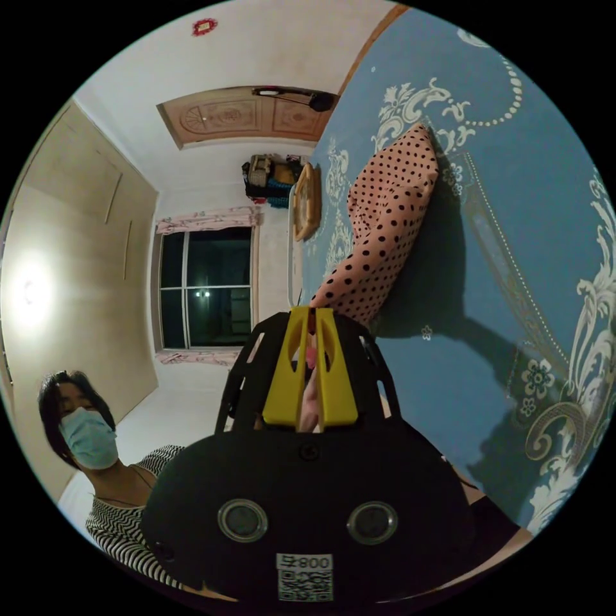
The depth gap between the spot at pixel 426,405 and the farther spot at pixel 191,234 is 301 centimetres.
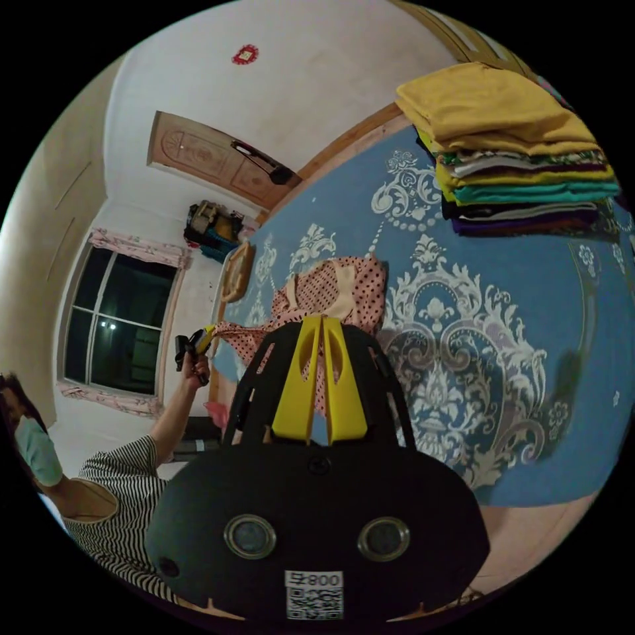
The depth gap between the spot at pixel 257,165 and the farther spot at pixel 167,313 is 84 centimetres.
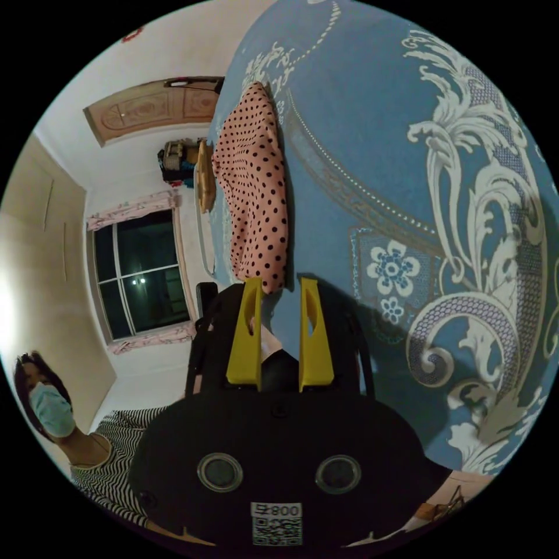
The depth gap between the spot at pixel 384,371 and the farther spot at pixel 289,360 is 18 centimetres.
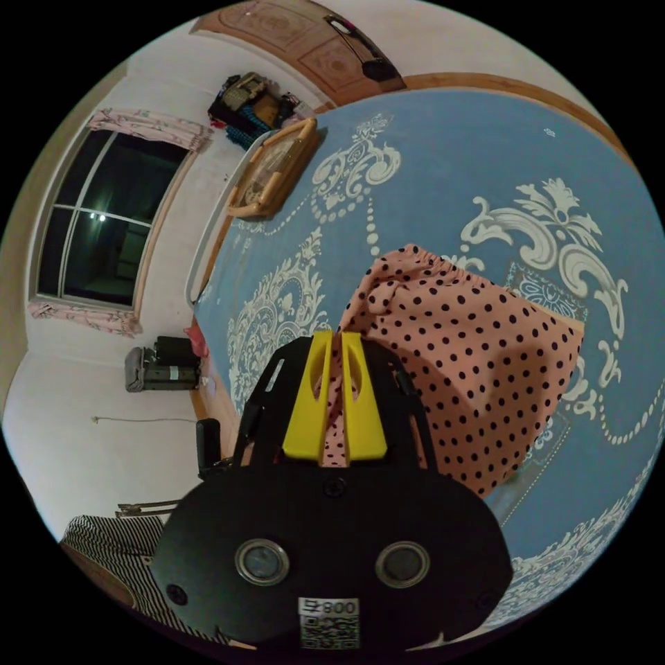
The depth gap between the spot at pixel 314,308 and the farther spot at pixel 208,307 is 42 centimetres.
